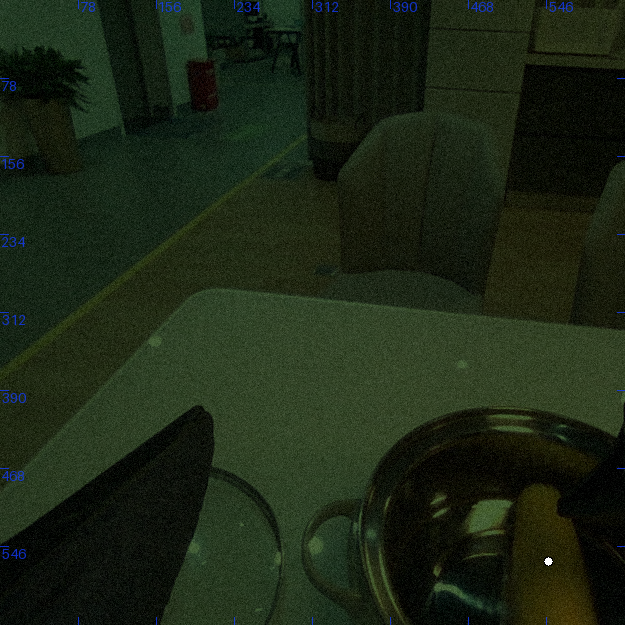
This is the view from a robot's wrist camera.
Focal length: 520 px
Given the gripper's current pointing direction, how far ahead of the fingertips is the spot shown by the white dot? 149 millimetres
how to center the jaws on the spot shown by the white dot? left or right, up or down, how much 110 millimetres to the right, 256 millimetres down
